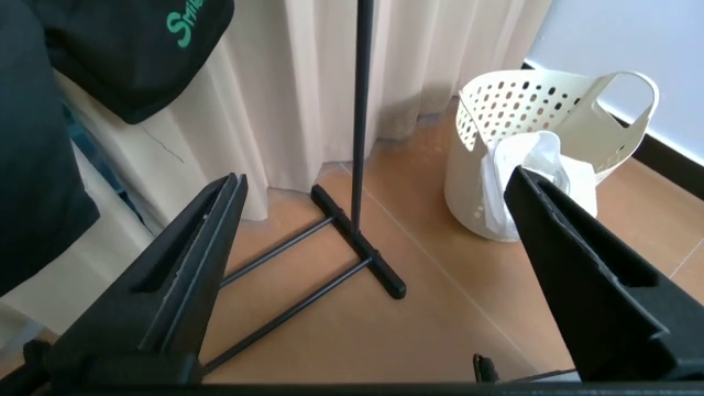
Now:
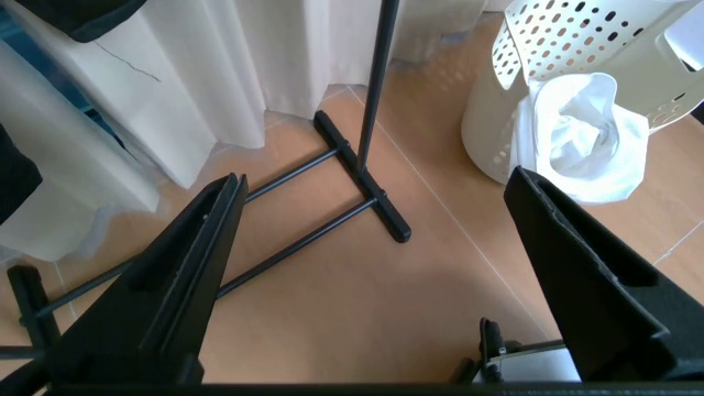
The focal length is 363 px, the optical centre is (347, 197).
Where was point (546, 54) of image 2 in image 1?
[508, 124]
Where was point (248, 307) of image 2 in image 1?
[253, 370]
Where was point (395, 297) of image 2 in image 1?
[396, 352]
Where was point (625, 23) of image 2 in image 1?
[565, 95]
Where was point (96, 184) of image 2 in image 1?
[117, 254]
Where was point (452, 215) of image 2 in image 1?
[444, 269]
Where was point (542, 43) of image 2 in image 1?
[502, 116]
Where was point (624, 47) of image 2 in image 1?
[569, 114]
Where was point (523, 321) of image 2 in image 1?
[524, 369]
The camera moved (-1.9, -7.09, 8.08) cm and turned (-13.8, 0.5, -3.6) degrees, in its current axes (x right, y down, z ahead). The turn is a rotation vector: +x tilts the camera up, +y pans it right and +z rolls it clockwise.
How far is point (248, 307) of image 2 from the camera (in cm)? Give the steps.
In image 1: (253, 370)
Lens distortion: small
Without the rotation = (253, 370) rotated by (13.8, -0.5, 3.6) degrees = (250, 267)
Shift in y = 267 - 307 = -40 px
Pixels from centre = 267 - 197 = 70 px
Depth = (focal length · move down - pixels from centre · move ahead) / shift = (363 · (-7.09) - 70 · 8.08) / (-40) = (-2573.67 - 565.6) / (-40) = -3139.27 / (-40) = 78.5 cm
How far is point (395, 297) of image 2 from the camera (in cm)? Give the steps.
In image 1: (396, 352)
Lens distortion: small
Without the rotation = (396, 352) rotated by (13.8, -0.5, 3.6) degrees = (383, 259)
Shift in y = 259 - 297 = -38 px
Pixels from centre = 259 - 197 = 62 px
Depth = (focal length · move down - pixels from centre · move ahead) / shift = (363 · (-7.09) - 62 · 8.08) / (-38) = (-2573.67 - 500.96) / (-38) = -3074.63 / (-38) = 80.9 cm
